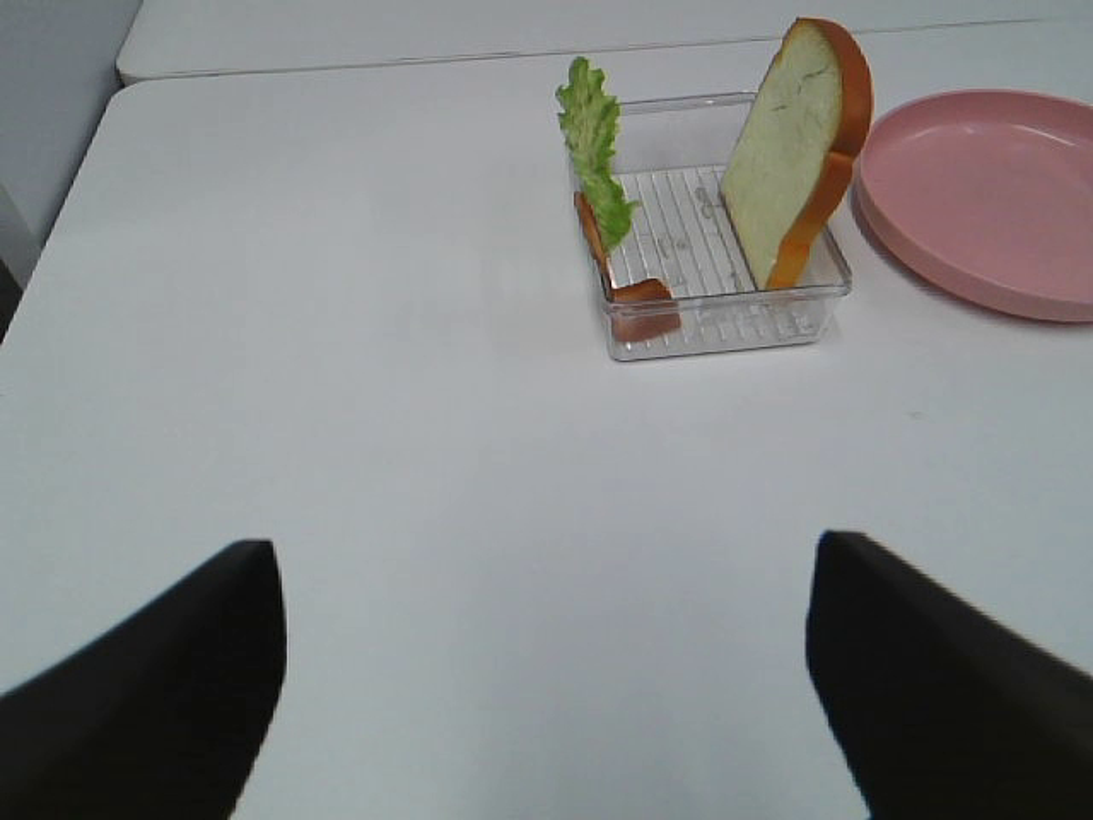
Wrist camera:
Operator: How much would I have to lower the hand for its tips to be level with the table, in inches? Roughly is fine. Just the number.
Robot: 10
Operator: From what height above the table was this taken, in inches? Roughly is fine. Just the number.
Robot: 14
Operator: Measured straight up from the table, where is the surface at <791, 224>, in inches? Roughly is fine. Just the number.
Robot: 2
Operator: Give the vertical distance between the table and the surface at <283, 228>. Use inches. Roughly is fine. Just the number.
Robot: 0
